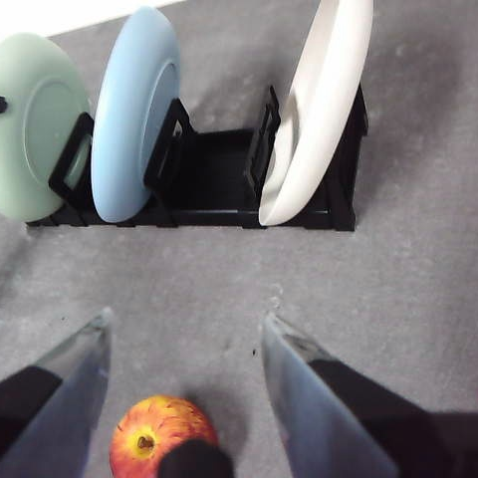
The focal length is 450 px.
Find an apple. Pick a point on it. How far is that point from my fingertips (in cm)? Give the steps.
Where the fingertips would meet: at (187, 324), depth ≈ 13.4 cm
Apple: at (161, 422), depth ≈ 30.4 cm
Ahead = object depth − fingertip depth = 30.4 − 13.4 = 17.0 cm
Right of the fingertips ≈ -1.8 cm
Down from the fingertips ≈ 9.9 cm
Distance = √(ahead² + right² + down²) = √(17.0² + (-1.8)² + 9.9²) = 19.8 cm
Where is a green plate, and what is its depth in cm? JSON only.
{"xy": [15, 144], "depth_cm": 42.6}
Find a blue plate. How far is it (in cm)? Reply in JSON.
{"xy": [141, 82], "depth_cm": 34.6}
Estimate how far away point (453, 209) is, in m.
0.353
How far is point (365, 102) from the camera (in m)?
0.443
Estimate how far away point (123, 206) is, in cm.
40.7
